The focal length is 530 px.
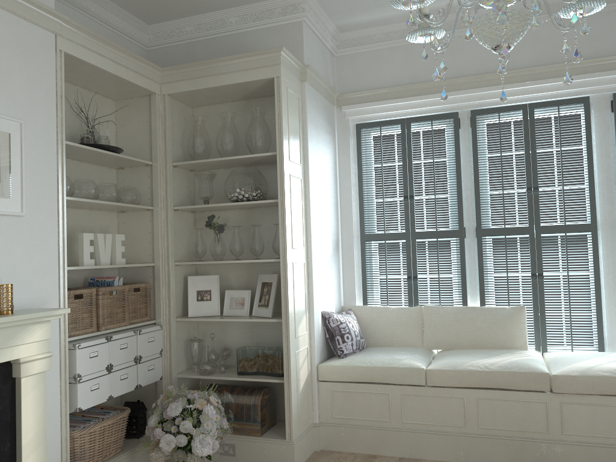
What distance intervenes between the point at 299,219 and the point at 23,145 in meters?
1.81

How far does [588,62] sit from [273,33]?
7.88ft

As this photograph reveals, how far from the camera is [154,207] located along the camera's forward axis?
12.7 feet

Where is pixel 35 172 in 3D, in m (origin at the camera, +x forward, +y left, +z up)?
(2.83, 1.45, 0.31)

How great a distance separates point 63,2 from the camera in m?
3.60

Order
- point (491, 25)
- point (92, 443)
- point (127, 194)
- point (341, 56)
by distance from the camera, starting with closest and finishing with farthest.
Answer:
point (491, 25) → point (92, 443) → point (127, 194) → point (341, 56)

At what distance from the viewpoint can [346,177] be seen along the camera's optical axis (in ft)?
15.4

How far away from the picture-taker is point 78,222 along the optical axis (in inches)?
142

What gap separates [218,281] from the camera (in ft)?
13.2

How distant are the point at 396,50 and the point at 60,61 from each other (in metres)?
2.71

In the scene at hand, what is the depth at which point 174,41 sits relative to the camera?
4.35m

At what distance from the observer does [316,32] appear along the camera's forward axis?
4233 mm

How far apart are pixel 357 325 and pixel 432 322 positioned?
0.60 m

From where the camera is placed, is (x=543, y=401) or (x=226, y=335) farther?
(x=226, y=335)

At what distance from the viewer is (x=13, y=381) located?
2513 millimetres

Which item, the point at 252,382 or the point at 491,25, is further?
the point at 252,382

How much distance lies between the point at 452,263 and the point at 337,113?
5.36 feet

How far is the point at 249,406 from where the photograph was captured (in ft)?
12.0

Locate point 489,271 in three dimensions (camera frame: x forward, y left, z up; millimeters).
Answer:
(4231, -1438, -322)

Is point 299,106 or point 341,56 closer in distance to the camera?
point 299,106

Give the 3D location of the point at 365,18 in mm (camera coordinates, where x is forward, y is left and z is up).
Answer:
(4383, -472, 1747)

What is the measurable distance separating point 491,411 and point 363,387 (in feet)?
2.85

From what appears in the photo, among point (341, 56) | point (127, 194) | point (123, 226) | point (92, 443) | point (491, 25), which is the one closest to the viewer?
point (491, 25)
